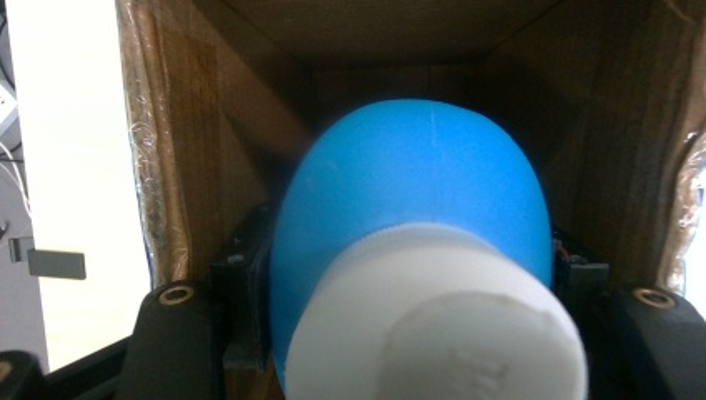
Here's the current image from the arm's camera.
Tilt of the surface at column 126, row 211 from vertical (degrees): 90 degrees
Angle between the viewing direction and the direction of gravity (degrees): 12 degrees
